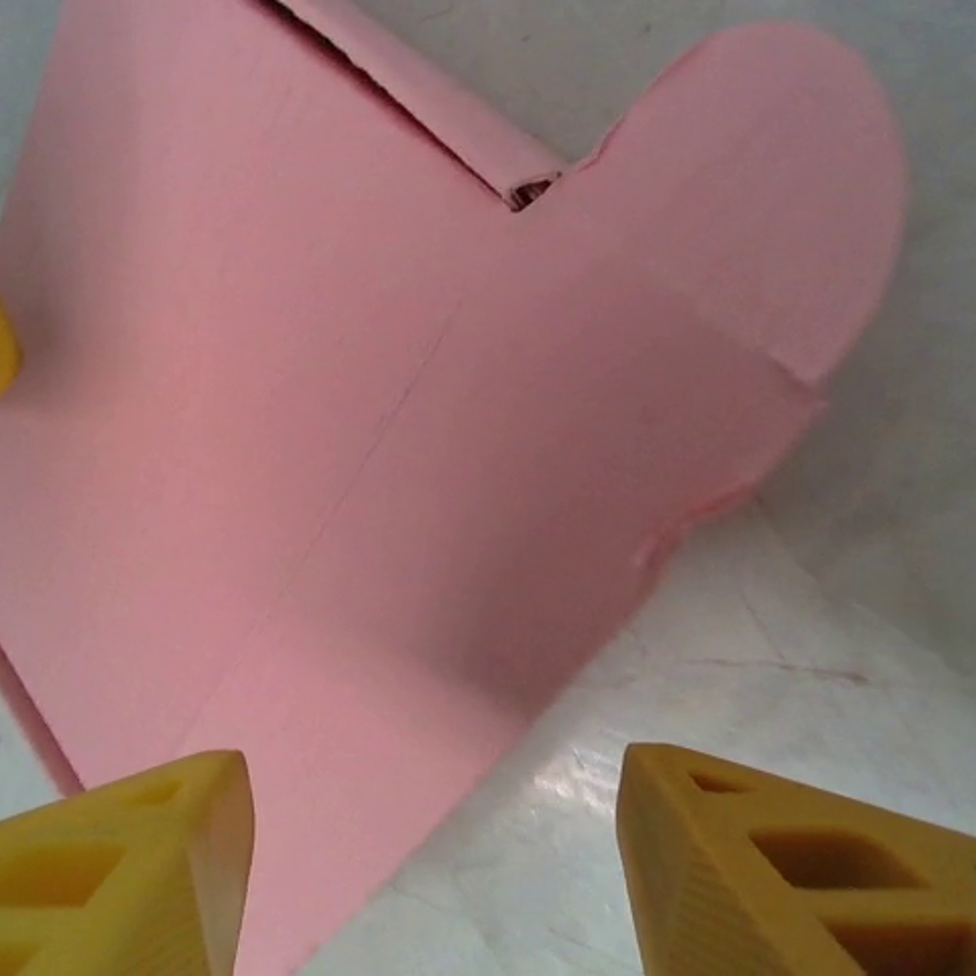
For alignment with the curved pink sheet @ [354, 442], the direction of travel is left.
